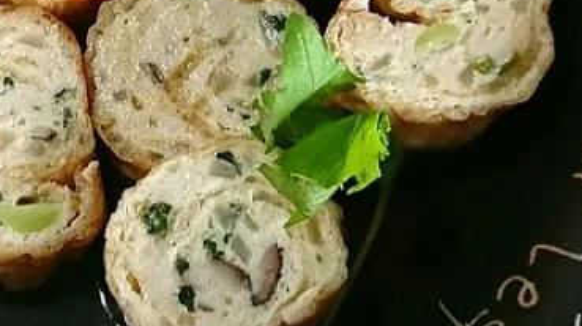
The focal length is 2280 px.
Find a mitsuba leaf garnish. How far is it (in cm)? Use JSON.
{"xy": [317, 125], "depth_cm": 41.5}
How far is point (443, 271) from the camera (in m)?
0.420
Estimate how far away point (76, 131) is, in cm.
43.8
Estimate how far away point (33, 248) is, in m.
0.425
